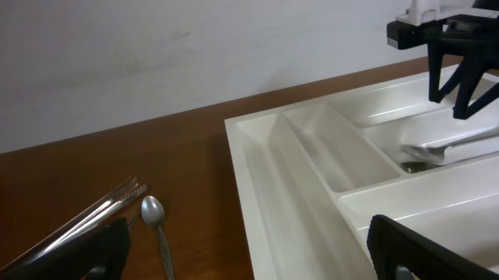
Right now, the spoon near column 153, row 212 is twenty-six centimetres from the gripper tips.
